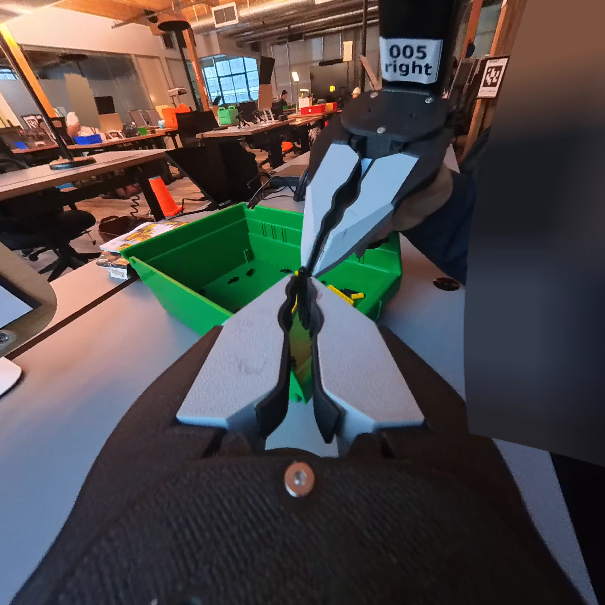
farther from camera: the grey table located at column 98, row 343 or the spot at pixel column 399, row 87?
grey table located at column 98, row 343
How much more remote from the camera is the spot at pixel column 66, row 193 than the spot at pixel column 159, row 296 (inches)?
42.9
Is the separation between the green bin located at column 183, row 262 and the camera under 10 inches? Write 1 for yes and 0 for no.
0
Give an estimate of the distance between the grey table located at column 98, row 343 and the green bin located at column 183, row 262. (in inches)
6.2
Going by depth from the camera, is the spot at pixel column 62, row 388 the nearer one relative to the spot at pixel column 143, row 209? Write 1 for yes and 0 for no.
1
